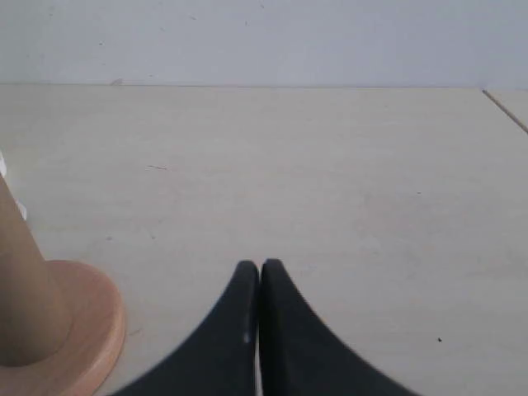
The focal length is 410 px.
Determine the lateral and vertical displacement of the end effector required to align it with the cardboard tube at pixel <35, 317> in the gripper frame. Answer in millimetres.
left by 135 millimetres, down by 90 millimetres

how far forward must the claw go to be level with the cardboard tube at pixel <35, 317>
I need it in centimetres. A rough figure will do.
about 10 centimetres

